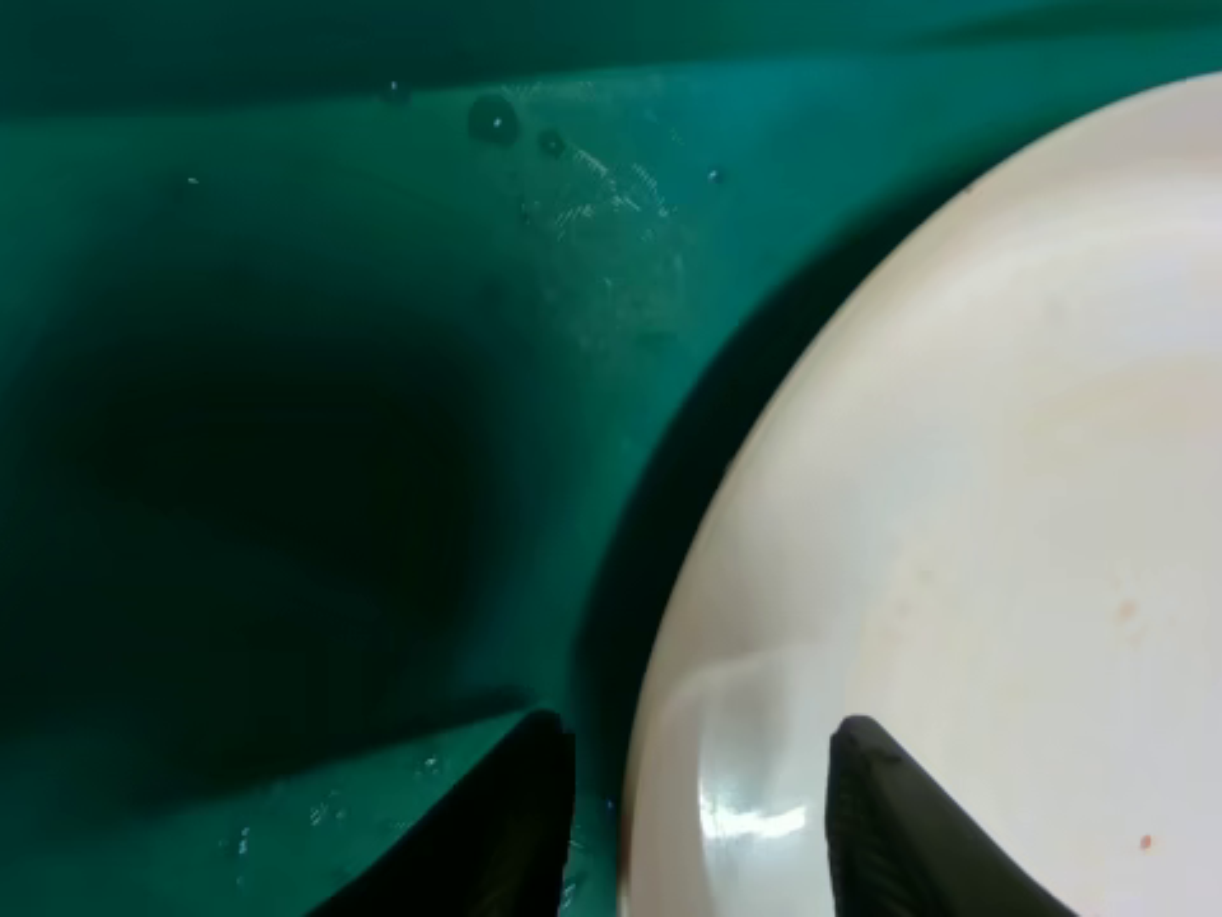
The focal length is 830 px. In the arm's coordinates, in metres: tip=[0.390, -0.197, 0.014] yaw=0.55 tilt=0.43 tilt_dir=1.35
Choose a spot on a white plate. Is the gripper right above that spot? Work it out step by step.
White plate: at (1146, 393)
Going straight down, the gripper lands at: (678, 729)
Gap right in the image ≈ 0.068 m
Gap up in the image ≈ 0.040 m
Image right, in the arm's axes = (cos(yaw), sin(yaw)) = (cos(0.55), sin(0.55)) = (0.853, 0.523)
Image up, in the arm's axes = (-sin(yaw), cos(yaw)) = (-0.523, 0.853)
Move = gap right × image right + gap up × image up = 0.068 × (0.853, 0.523) + 0.040 × (-0.523, 0.853) = (0.037, 0.070) m
New position = tip + move = (0.390, -0.197) + (0.037, 0.070) = (0.427, -0.127) m
Length of the move = √(0.037² + 0.070²) = 0.079 m
Lined up (within 0.02 m)? 0.079 ≥ 0.02, so no
